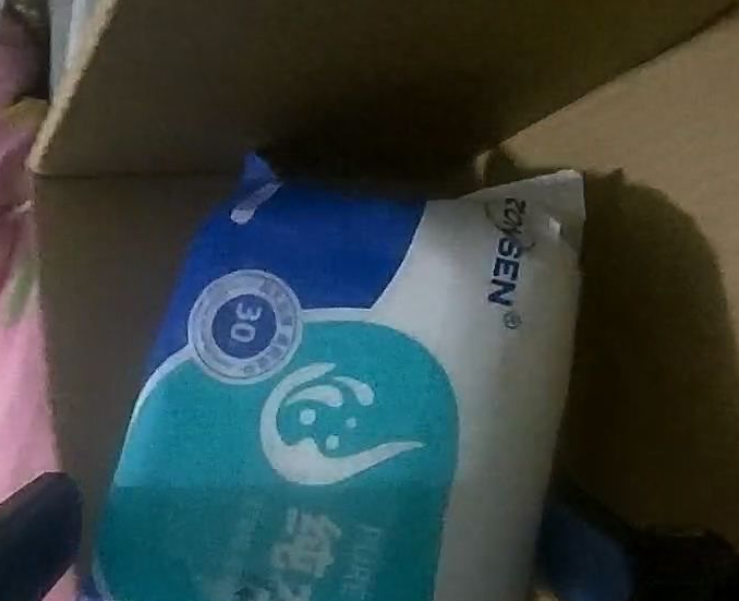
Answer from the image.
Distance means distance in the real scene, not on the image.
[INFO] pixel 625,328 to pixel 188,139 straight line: 98 millimeters
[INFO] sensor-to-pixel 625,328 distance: 166 millimeters
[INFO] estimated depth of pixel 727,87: 139 millimeters
